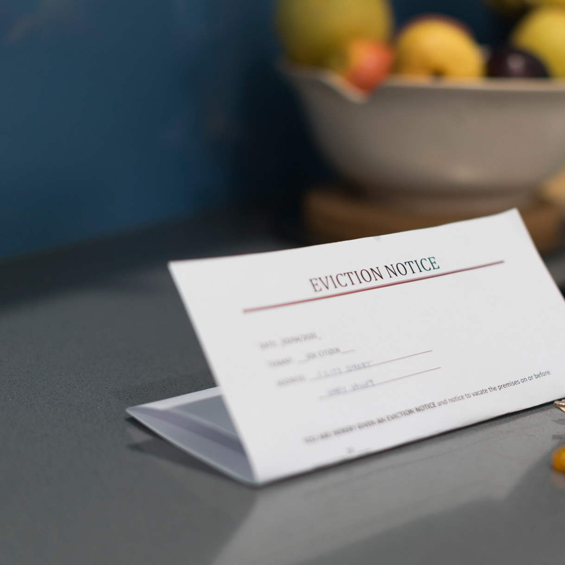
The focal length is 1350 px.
(1) closest to cam between the fruit bowl @ column 451, row 134 and the white paper document @ column 370, row 346?
Solution: white paper document
(2) Determine the distance from the white paper document @ column 370, row 346 to the fruit bowl @ column 451, row 134. [metres] Digits only.
Solution: 0.304
(3) Let me know the length of the wooden trivet @ column 387, row 220. [metres] Digits only.
Solution: 0.199
(4) Depth to the wooden trivet @ column 387, row 220, please. [metres] Digits only.
Solution: 1.013
